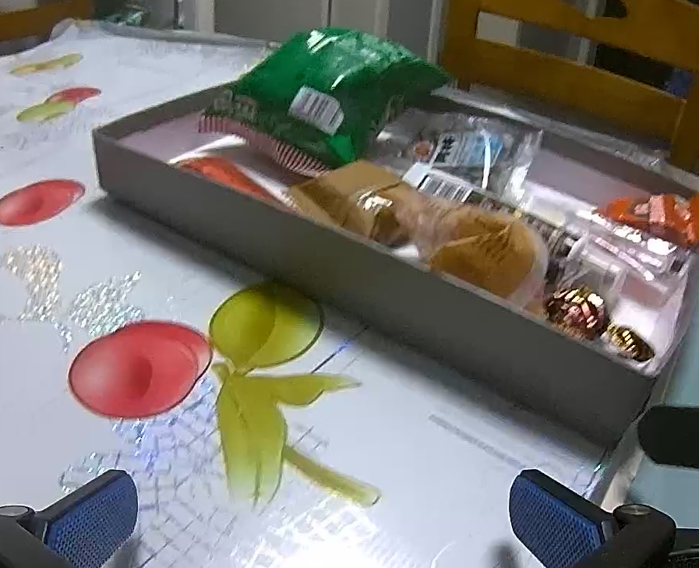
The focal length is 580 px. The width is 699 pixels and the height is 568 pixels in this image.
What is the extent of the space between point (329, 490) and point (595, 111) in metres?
0.789

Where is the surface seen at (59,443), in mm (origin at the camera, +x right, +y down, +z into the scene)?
(-99, 53, 176)

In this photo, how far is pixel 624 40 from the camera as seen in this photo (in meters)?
0.729

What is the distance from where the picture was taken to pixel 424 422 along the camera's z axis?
197 millimetres

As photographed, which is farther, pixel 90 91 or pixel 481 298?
pixel 90 91

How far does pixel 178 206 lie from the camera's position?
0.897ft

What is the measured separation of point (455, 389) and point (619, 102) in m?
0.726

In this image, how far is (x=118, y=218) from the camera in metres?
0.299

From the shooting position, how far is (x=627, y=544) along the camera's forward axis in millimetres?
79

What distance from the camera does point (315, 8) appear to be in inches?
97.05

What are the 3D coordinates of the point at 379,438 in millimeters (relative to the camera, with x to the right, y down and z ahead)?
(10, 51, 191)

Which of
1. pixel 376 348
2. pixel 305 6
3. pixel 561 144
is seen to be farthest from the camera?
pixel 305 6

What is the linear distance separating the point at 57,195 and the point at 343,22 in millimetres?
2411

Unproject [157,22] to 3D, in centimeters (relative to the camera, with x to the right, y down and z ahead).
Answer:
(-51.8, -73.1, 143.8)

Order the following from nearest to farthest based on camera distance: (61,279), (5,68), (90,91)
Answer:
1. (61,279)
2. (90,91)
3. (5,68)

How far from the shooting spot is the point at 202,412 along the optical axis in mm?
194

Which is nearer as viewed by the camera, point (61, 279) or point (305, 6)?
point (61, 279)

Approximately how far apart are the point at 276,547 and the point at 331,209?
16.7 centimetres

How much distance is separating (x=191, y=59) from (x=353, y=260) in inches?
16.62

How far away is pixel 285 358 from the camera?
0.721ft

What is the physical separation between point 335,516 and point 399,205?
148mm

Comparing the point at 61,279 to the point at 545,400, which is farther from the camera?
the point at 61,279

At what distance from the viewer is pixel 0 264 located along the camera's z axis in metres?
0.259
